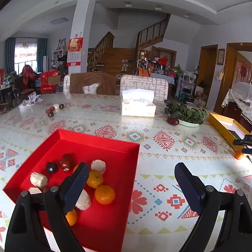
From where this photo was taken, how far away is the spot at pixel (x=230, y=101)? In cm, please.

132.3

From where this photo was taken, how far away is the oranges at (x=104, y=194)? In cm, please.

16.4

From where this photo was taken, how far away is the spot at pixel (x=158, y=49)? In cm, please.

388.8

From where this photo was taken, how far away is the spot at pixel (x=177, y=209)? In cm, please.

16.4

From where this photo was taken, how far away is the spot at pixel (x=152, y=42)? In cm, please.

386.2

